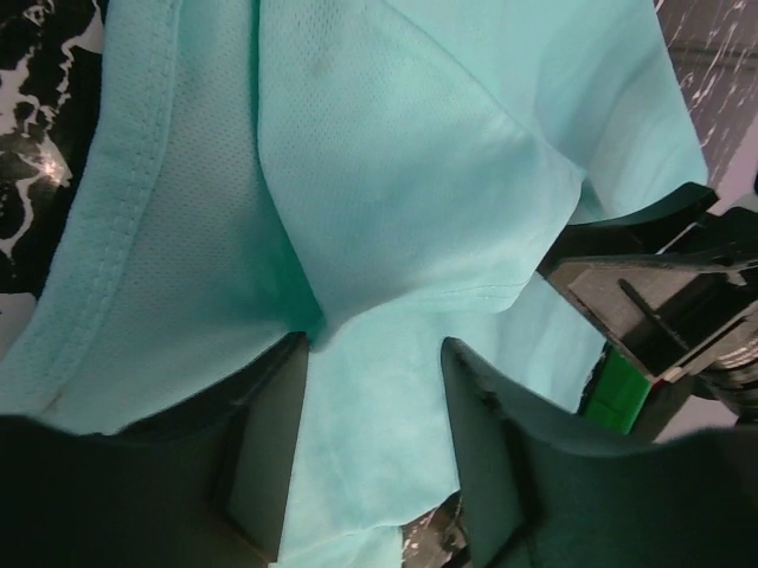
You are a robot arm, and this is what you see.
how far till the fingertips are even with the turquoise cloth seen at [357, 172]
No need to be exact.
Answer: 4 cm
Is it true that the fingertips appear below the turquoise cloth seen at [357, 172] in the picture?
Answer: yes
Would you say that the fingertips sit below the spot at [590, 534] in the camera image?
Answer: no
